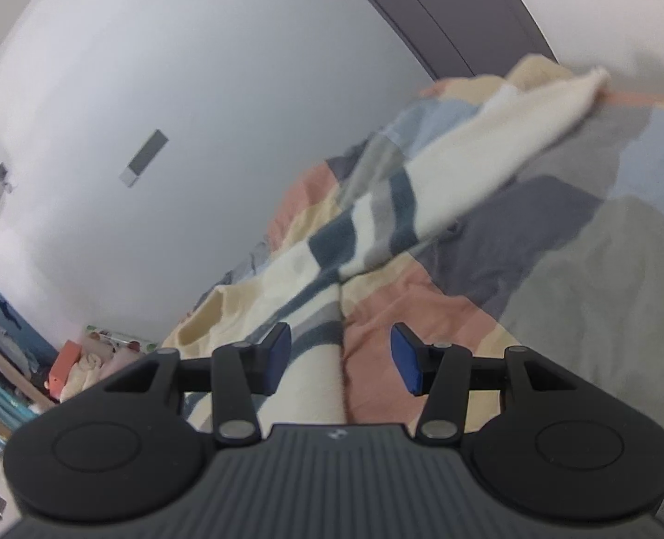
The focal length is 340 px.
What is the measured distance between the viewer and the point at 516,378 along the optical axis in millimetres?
74

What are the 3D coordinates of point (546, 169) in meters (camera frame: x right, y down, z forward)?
(0.200, -0.090, 0.270)

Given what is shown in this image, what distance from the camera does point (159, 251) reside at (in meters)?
1.786

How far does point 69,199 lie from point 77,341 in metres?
1.005

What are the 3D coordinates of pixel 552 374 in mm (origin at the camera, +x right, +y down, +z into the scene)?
(56, 28, 74)

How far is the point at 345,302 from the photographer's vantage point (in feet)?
1.240

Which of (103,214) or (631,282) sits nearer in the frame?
(631,282)

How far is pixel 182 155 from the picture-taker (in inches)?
62.54

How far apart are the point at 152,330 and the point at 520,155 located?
7.293 feet

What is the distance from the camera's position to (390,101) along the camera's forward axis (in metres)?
1.607

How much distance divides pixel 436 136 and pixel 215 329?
1.650ft

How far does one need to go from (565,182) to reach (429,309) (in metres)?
0.162

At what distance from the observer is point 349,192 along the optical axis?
0.584 m

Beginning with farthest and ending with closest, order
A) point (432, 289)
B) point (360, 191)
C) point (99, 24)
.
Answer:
point (99, 24)
point (360, 191)
point (432, 289)

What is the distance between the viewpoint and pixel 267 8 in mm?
1318

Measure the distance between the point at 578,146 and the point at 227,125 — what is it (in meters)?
1.619

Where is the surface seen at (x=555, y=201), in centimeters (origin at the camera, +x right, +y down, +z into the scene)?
(18.2, -5.3, 23.8)

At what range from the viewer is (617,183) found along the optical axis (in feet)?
0.631

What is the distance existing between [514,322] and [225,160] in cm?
167.8

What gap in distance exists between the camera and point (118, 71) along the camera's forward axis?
133.0 cm

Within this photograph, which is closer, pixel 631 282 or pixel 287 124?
pixel 631 282

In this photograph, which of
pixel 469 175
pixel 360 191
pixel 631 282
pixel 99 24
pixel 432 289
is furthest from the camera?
pixel 99 24

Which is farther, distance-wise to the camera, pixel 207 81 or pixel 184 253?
pixel 184 253
